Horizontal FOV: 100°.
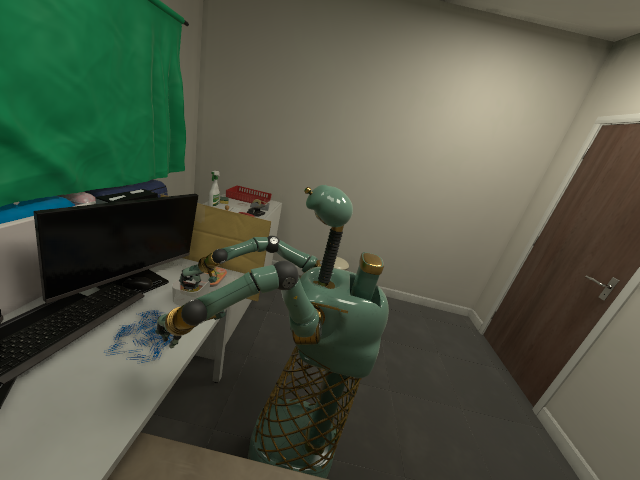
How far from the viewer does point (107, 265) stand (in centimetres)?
98.2

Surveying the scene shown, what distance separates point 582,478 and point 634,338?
86.2 centimetres

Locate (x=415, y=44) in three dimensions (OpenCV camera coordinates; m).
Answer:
(0.768, -1.572, 2.152)

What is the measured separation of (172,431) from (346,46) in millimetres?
2844

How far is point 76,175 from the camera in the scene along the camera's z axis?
41.49 inches

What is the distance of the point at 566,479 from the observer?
5.035 ft

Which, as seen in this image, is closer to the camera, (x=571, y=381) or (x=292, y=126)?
(x=571, y=381)

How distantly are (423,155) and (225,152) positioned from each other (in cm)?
186.8

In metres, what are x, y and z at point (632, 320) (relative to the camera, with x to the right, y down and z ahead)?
(1.750, 0.451, 1.499)

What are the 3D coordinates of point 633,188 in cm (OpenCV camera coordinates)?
(194.2, -31.9, 165.8)

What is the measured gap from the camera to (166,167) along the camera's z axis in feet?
5.16

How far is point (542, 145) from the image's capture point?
2.32 m

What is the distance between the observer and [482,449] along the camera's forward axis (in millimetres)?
1589

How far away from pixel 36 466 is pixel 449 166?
9.296ft

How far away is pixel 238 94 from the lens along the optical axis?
2.40 metres

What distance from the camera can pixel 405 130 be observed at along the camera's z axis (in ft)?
7.81

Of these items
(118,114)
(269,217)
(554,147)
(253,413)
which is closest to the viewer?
(118,114)

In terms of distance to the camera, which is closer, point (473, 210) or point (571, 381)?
point (571, 381)

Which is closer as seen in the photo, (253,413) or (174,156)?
(253,413)

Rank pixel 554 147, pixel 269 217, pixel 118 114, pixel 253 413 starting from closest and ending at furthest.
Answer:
pixel 118 114, pixel 253 413, pixel 269 217, pixel 554 147

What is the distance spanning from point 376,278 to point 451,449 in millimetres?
1403

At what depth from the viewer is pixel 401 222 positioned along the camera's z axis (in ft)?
8.78

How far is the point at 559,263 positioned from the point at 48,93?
3.04 meters
